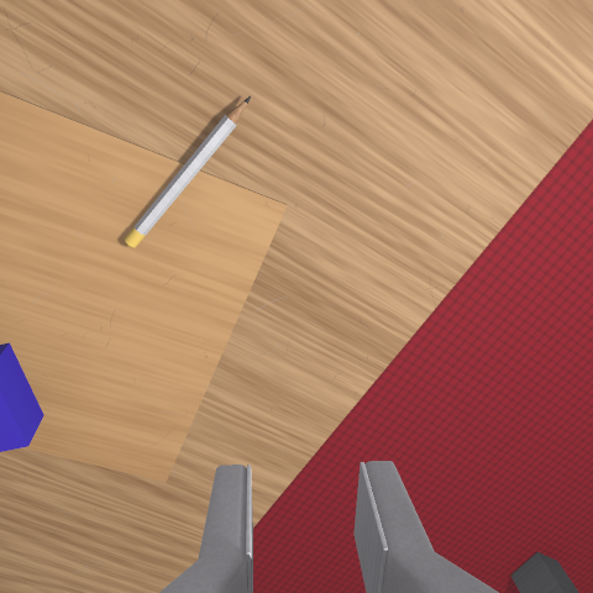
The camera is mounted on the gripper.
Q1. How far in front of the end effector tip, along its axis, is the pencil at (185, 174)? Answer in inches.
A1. 7.5 inches

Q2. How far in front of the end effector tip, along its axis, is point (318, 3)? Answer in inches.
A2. 8.0 inches

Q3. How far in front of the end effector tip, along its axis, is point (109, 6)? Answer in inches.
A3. 7.8 inches

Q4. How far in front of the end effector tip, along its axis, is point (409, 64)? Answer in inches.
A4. 8.1 inches

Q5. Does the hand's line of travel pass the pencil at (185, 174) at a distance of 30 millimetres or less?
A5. No

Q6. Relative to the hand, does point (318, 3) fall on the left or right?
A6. Right

